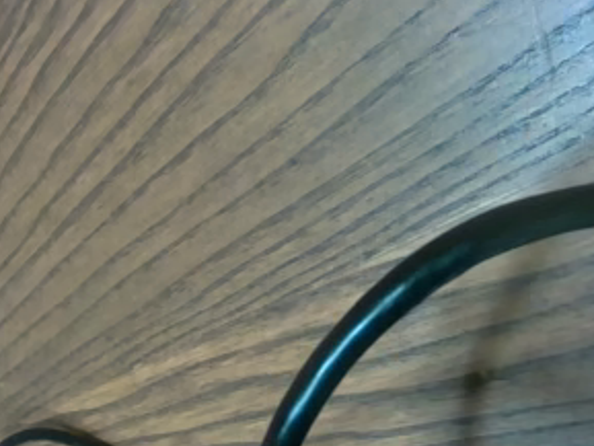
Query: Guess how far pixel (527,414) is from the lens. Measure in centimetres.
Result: approximately 13.5 cm
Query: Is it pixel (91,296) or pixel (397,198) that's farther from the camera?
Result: pixel (91,296)
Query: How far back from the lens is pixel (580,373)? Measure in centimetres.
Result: approximately 12.7 cm
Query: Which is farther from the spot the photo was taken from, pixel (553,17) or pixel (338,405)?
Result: pixel (338,405)
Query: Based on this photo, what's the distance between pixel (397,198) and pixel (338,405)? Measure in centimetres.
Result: approximately 5.5 cm
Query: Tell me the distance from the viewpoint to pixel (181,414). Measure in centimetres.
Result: approximately 19.7 cm
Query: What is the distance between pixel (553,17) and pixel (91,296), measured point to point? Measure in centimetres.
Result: approximately 15.4 cm
